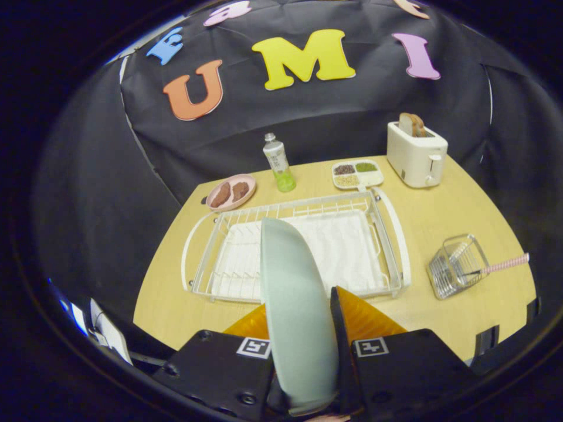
Q1. what is the distance from camera to point (463, 158) minus the distance to point (369, 229)
I need it in meters. No need to be exact. Digits only.
A1. 0.20

Q2. Need depth of point (311, 114) from the camera. I need it in meters. No need to be exact. Digits only.
A2. 0.67

Q3. What depth would a depth sensor at the camera report for point (304, 117), in meters? No need to be exact. Digits only.
A3. 0.69

Q4. please estimate depth for point (286, 97)
I need it in meters. No need to be exact. Digits only.
A4. 0.63

Q5. Does point (333, 106) or point (312, 151) sit farther from the camera?
A5. point (312, 151)

Q6. Roughly how far is point (463, 158) from point (312, 151) in the actual scene, in meters? No need to be exact. Digits only.
A6. 0.82

